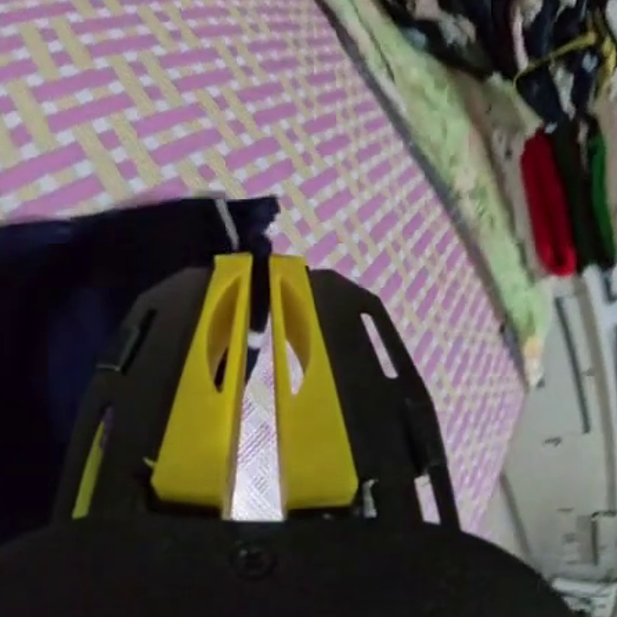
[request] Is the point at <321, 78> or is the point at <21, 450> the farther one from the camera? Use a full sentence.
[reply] From the camera's viewpoint, the farther of the point at <321, 78> and the point at <21, 450> is the point at <321, 78>.
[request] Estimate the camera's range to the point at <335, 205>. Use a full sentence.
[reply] From where the picture was taken, the point at <335, 205> is about 39.2 cm away.
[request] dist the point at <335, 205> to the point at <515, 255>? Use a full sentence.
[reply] The vector from the point at <335, 205> to the point at <515, 255> has a length of 37.8 cm.
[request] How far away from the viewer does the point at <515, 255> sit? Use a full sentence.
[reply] The camera depth at the point at <515, 255> is 59.9 cm.
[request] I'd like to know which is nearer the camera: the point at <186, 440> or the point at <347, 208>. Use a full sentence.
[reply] Comparing the point at <186, 440> and the point at <347, 208>, the smaller distance from the camera belongs to the point at <186, 440>.
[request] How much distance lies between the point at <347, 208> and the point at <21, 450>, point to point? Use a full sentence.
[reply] In the real scene, the point at <347, 208> and the point at <21, 450> are separated by 35.9 cm, point to point.
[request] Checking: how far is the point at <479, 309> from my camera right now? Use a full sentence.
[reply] The image puts the point at <479, 309> at a depth of 57.4 cm.
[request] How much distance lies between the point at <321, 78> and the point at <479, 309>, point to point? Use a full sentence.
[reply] The point at <321, 78> and the point at <479, 309> sit about 40.2 cm from each other.
